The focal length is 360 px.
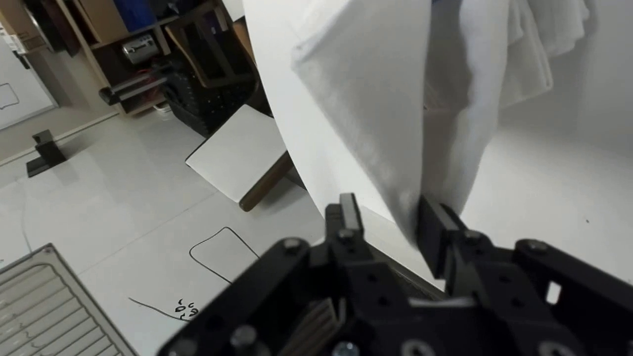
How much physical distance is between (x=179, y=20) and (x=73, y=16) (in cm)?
82.3

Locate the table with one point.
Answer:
[534, 198]

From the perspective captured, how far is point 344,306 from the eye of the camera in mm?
110

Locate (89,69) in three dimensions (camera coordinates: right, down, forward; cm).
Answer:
(-122.4, -58.7, 195.1)

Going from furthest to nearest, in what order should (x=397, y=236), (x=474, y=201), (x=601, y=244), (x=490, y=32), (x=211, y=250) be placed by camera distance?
(x=211, y=250), (x=397, y=236), (x=474, y=201), (x=601, y=244), (x=490, y=32)

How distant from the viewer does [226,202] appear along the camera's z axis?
1.10m

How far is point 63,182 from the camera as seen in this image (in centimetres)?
149.4

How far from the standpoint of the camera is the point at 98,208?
125.9 centimetres

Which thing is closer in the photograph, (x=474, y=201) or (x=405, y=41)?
(x=405, y=41)

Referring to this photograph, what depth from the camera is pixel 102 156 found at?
5.260ft

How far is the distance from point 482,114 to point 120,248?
1119mm

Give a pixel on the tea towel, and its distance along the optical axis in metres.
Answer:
(376,99), 0.151 metres

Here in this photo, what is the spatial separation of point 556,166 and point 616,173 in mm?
34

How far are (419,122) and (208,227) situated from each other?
3.135ft

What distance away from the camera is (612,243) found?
0.24 meters

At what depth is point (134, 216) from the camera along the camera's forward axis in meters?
1.16

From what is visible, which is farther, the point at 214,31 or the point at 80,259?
the point at 214,31

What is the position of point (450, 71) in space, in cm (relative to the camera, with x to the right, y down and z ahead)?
(5.9, -4.8, 16.2)

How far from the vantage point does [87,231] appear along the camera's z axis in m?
1.16
